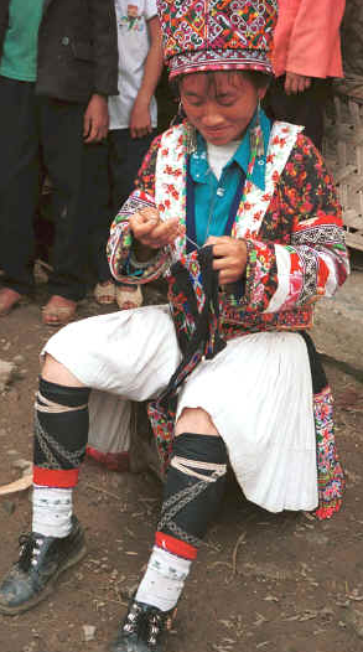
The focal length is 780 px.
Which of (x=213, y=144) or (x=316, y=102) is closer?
(x=213, y=144)

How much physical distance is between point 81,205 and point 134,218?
212 centimetres

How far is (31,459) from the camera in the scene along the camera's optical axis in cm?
287

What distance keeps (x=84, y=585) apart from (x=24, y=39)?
2.68m

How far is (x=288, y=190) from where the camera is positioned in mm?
2190

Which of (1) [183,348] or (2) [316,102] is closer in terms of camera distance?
(1) [183,348]

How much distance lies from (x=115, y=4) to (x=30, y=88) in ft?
2.01

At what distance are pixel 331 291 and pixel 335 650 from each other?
0.95 metres

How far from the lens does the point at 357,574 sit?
233 cm

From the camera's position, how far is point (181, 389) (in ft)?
7.10

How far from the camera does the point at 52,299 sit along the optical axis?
4166 mm

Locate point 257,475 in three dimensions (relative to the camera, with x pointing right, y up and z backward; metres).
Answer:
(0.21, -0.41, -2.15)

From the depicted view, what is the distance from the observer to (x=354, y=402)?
3359mm

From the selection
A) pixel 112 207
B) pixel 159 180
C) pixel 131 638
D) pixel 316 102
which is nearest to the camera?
pixel 131 638

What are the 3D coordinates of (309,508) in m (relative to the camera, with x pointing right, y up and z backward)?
(0.38, -0.54, -2.33)

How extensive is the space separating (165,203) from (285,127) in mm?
406

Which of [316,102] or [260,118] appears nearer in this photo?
[260,118]

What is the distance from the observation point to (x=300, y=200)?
220 centimetres

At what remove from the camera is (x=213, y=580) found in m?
2.28

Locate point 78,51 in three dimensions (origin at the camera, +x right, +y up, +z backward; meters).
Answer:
(-0.48, 1.29, -3.71)

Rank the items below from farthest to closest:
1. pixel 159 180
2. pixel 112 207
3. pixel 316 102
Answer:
1. pixel 112 207
2. pixel 316 102
3. pixel 159 180

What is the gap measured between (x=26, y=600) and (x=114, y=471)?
2.42ft

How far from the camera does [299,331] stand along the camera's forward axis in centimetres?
233
